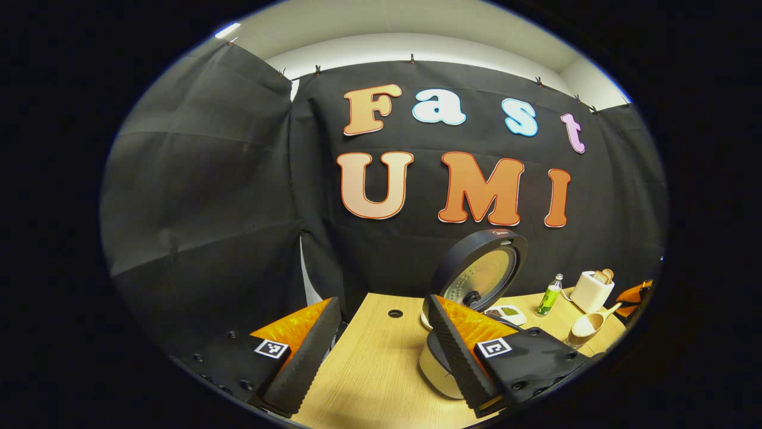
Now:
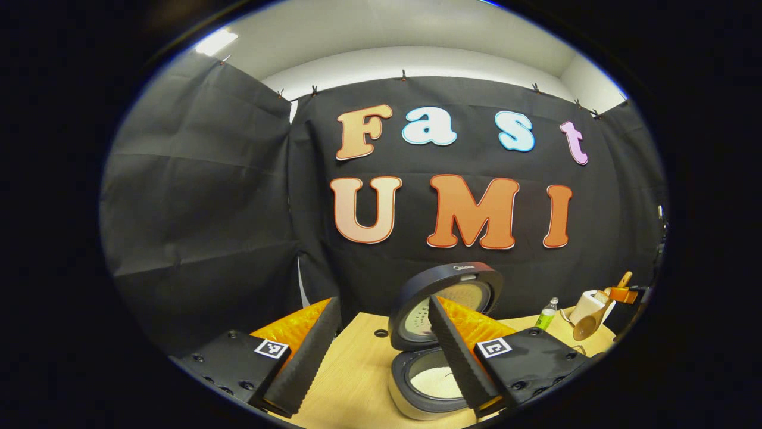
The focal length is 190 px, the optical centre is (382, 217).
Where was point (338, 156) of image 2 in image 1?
[346, 131]
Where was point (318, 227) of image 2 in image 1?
[321, 205]
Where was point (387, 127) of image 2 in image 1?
[397, 106]
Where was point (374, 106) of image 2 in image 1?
[383, 86]
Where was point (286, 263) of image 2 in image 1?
[289, 243]
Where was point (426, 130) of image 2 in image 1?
[436, 110]
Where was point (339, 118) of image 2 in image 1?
[346, 95]
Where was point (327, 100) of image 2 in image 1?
[332, 79]
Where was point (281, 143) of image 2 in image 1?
[282, 120]
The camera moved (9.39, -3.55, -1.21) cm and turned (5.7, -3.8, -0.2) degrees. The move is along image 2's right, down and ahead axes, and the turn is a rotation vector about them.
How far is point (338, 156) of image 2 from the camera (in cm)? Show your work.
In image 1: (346, 131)
Lens distortion: too large to triangulate
Depth by eye ≈ 83.1 cm
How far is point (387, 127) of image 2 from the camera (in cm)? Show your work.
In image 1: (397, 106)
Lens distortion: too large to triangulate
Depth by eye ≈ 77.2 cm
